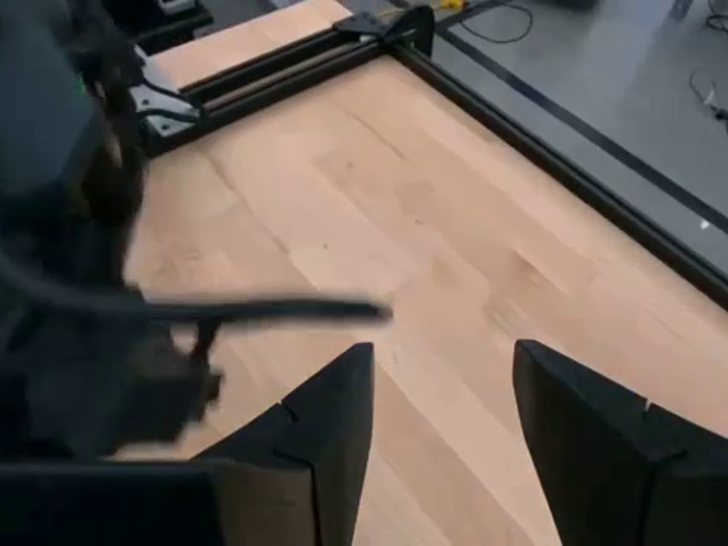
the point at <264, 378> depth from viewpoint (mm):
428
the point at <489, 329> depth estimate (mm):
448
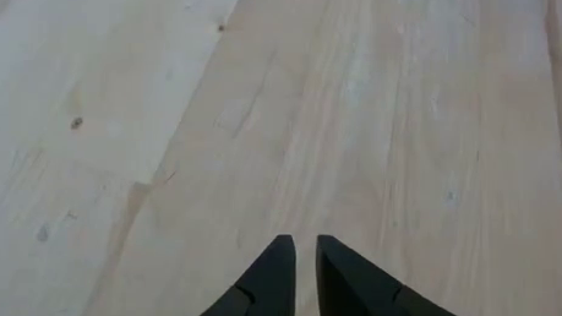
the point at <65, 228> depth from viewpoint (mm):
130
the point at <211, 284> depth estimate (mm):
134
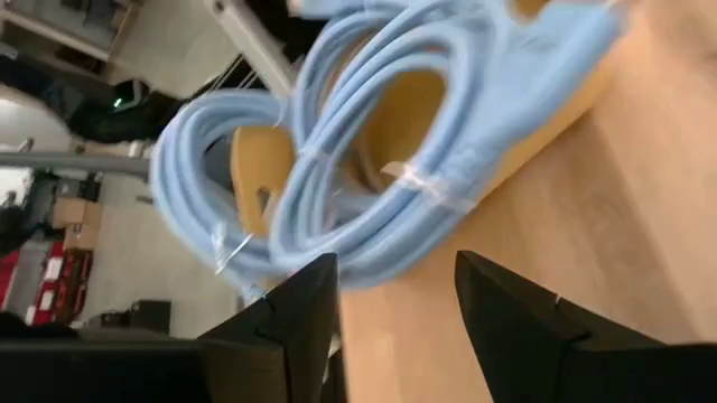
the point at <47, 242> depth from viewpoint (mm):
3648
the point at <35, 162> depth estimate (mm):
808
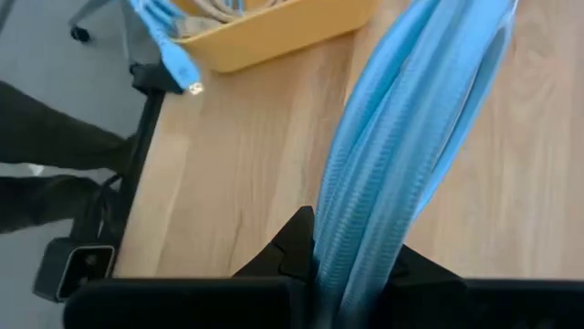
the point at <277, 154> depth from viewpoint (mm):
278
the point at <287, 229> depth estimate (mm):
81
